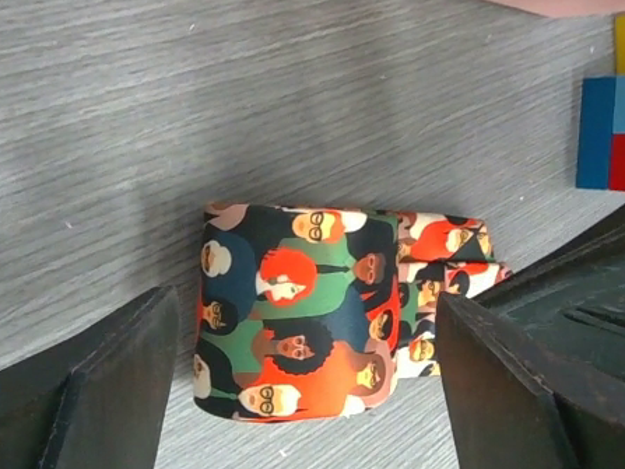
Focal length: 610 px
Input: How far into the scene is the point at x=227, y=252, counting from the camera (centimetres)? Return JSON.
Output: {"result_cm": 18.5}
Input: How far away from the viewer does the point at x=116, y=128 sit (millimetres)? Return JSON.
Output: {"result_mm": 194}
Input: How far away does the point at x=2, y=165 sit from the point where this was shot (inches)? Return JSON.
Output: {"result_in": 6.9}
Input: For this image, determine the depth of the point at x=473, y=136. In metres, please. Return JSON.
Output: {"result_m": 0.296}
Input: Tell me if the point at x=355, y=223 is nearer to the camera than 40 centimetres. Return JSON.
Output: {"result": true}
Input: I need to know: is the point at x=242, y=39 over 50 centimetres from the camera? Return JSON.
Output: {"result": false}
